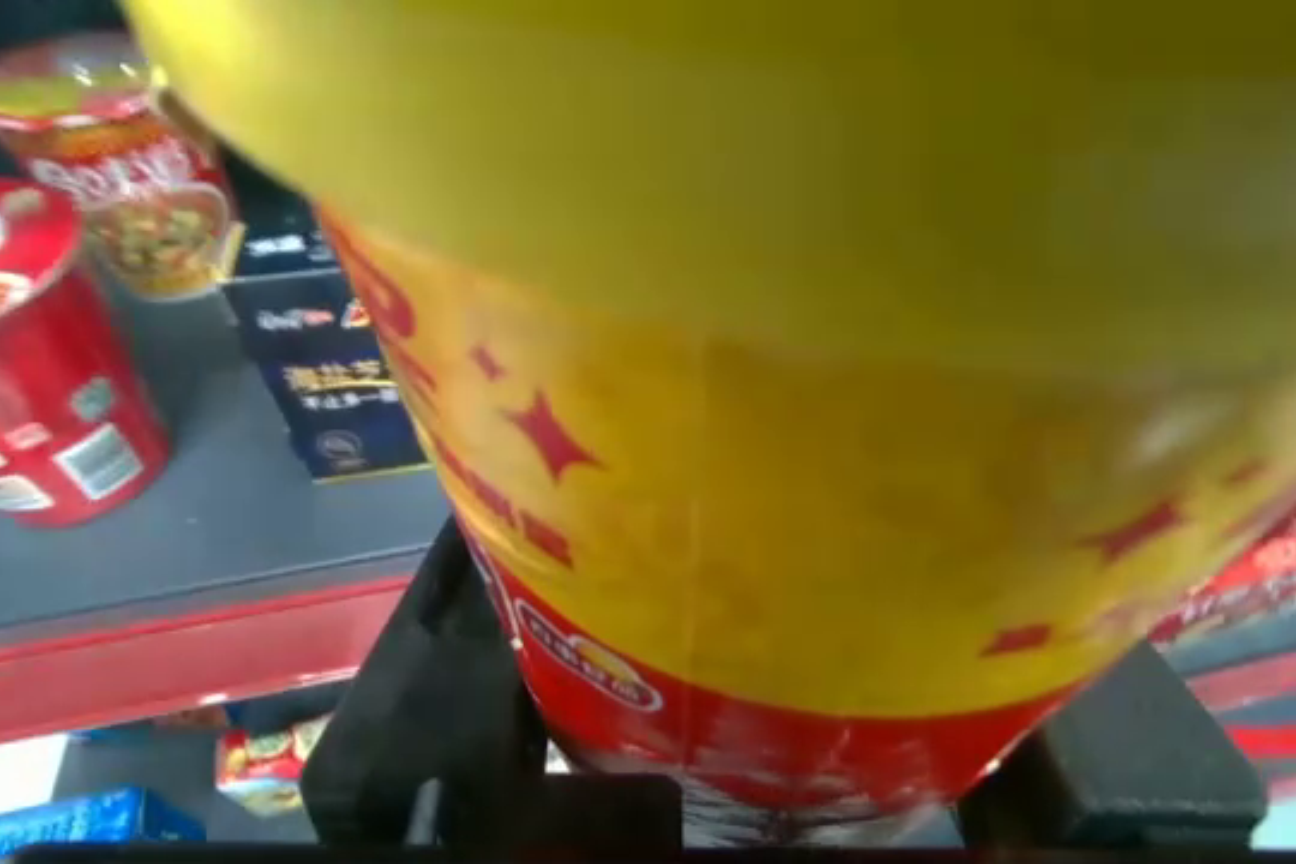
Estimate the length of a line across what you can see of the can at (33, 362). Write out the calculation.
Actual span ~ 12.7 cm
Opposite edges: (33, 183), (33, 524)
Span in pixels = 524 - 183 = 341 px
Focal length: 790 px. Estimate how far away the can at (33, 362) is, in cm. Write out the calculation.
Depth = focal length * actual span / span in pixels = 790 * 12.7 / 341 = 29.4 cm
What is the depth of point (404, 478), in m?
0.330
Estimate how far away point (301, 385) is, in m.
0.289
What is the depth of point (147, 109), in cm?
33.1
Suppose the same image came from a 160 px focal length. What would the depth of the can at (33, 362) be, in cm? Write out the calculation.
Depth = focal length * actual span / span in pixels = 160 * 12.7 / 341 = 6.0 cm
